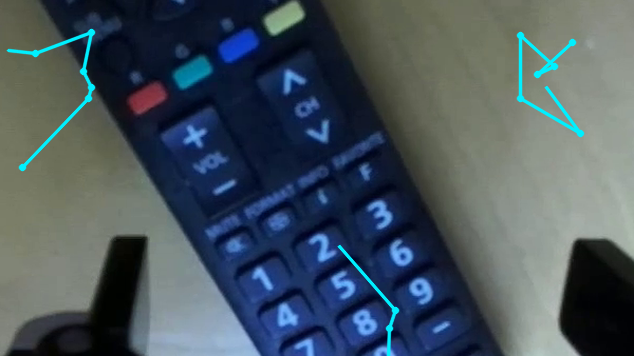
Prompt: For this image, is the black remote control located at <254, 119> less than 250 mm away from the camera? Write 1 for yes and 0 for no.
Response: 1

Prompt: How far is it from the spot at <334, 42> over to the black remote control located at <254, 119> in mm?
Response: 23

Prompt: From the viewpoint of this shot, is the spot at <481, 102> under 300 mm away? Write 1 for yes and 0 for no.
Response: 1

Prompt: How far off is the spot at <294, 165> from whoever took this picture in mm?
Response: 166

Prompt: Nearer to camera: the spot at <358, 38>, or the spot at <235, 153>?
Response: spot at <235, 153>

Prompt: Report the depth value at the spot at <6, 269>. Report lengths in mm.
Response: 184

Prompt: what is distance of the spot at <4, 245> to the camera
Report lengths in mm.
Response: 182

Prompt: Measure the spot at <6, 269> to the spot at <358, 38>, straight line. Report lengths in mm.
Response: 103

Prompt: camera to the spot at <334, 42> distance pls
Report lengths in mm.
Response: 162

